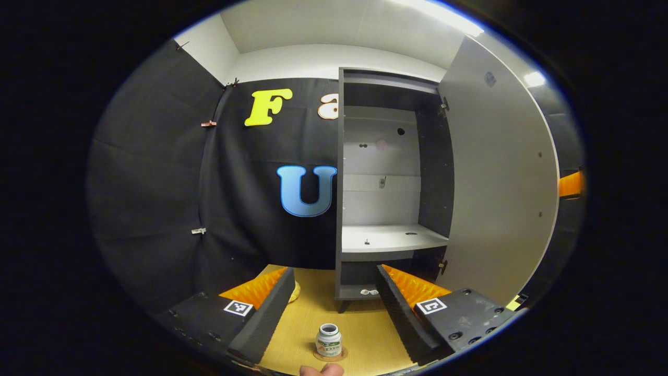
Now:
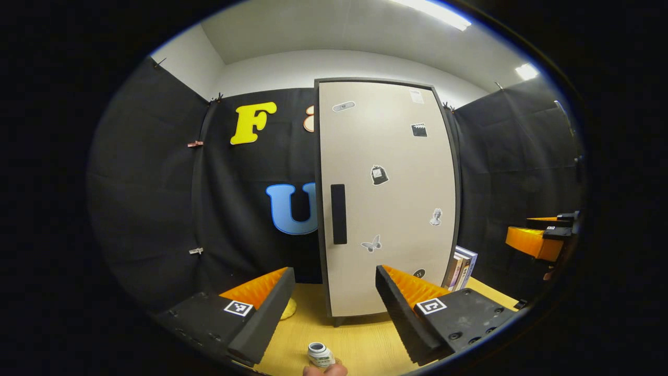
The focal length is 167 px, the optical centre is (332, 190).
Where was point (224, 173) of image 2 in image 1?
[235, 153]
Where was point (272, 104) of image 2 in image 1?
[288, 91]
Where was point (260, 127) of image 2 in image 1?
[275, 111]
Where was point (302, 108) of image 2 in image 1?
[317, 96]
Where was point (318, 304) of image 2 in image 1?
[324, 287]
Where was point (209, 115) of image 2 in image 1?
[224, 98]
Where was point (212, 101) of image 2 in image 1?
[227, 85]
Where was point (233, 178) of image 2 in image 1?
[244, 158]
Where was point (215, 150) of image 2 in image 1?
[228, 130]
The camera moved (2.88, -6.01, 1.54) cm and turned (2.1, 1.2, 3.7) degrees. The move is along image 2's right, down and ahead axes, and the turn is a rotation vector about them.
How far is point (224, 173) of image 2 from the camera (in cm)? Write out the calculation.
In image 1: (235, 153)
Lens distortion: too large to triangulate
Depth by eye ~ 77.9 cm
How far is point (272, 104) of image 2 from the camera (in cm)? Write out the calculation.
In image 1: (288, 91)
Lens distortion: too large to triangulate
Depth by eye ~ 85.2 cm
